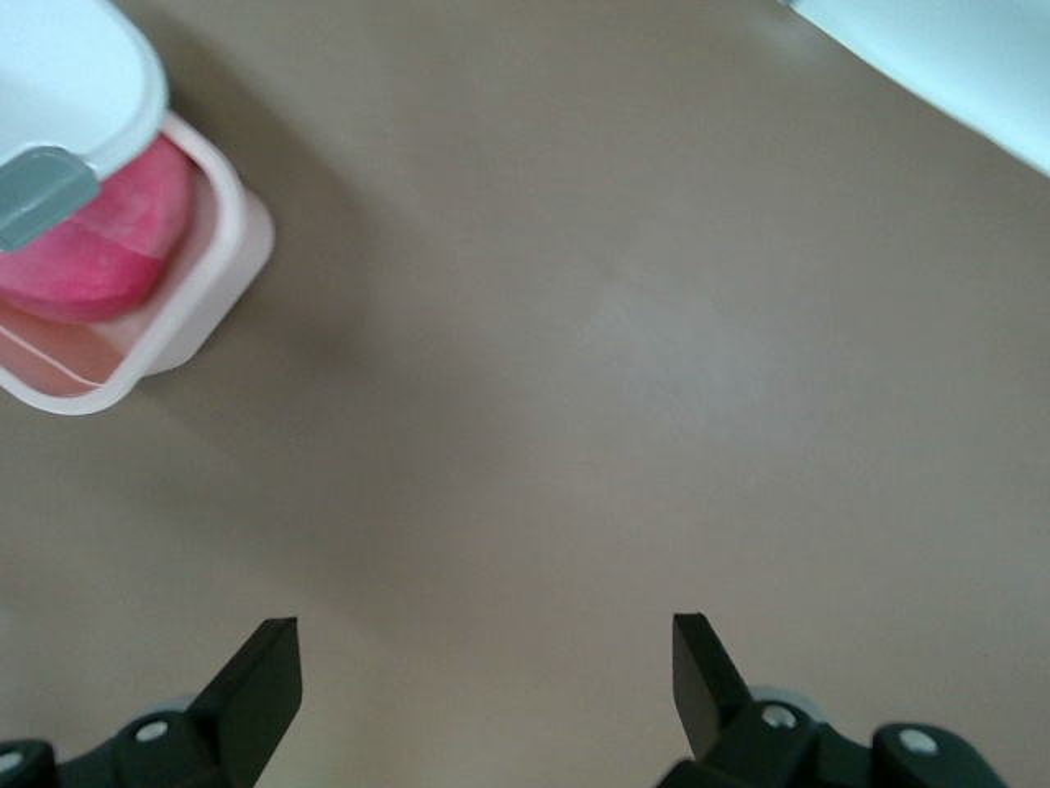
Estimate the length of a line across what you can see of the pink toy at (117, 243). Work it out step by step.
Real size ~ 16.2 cm
Opposite edges: (26, 311), (189, 190)
Size in pixels = sqrt((189 - 26)**2 + (311 - 190)**2) = 203 px
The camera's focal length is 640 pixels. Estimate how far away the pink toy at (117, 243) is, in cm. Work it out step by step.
Depth = focal length * real size / size in pixels = 640 * 16.2 / 203 = 51.1 cm
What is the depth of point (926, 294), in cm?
58.4
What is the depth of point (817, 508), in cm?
60.8
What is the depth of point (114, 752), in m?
0.100
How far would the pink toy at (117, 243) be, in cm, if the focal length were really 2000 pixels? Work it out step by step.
Depth = focal length * real size / size in pixels = 2000 * 16.2 / 203 = 159.6 cm
